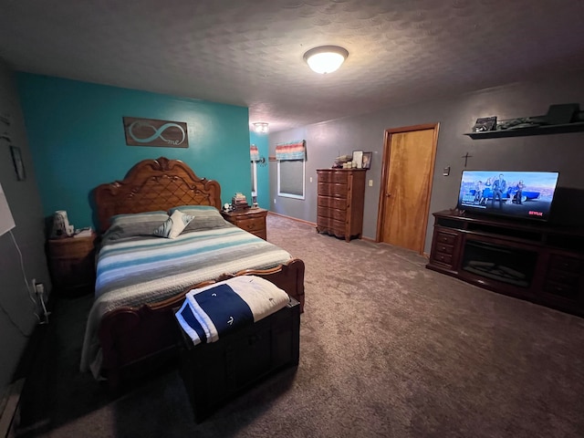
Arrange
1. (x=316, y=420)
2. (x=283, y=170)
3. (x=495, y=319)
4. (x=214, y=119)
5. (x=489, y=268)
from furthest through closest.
(x=283, y=170)
(x=214, y=119)
(x=489, y=268)
(x=495, y=319)
(x=316, y=420)

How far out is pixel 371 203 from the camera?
452cm

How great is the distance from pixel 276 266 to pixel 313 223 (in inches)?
151

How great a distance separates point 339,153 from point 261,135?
2.65 m

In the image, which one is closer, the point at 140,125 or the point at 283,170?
the point at 140,125

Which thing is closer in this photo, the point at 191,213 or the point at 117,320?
the point at 117,320

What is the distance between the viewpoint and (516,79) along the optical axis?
2.65 meters

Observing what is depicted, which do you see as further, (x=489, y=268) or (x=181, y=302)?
(x=489, y=268)

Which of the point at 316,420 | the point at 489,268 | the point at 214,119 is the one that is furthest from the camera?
the point at 214,119

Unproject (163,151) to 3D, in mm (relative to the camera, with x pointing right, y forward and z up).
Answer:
(-1768, 3316, 925)

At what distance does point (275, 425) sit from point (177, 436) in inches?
20.4

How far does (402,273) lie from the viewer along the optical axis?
3217 mm

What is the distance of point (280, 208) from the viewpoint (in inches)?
269

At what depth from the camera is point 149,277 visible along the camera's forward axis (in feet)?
5.61

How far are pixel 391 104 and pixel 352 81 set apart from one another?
1.38 m

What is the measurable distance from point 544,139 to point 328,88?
246 cm

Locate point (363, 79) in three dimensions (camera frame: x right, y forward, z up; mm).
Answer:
(795, 2670, 1545)

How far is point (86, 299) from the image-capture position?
101 inches

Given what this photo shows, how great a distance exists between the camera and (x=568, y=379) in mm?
1618

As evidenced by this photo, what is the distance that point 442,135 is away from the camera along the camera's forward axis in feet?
11.3

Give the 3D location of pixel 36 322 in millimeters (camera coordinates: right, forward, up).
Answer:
(-2175, 2051, -883)

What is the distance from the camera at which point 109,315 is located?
4.55ft

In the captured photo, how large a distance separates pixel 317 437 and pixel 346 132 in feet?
15.0
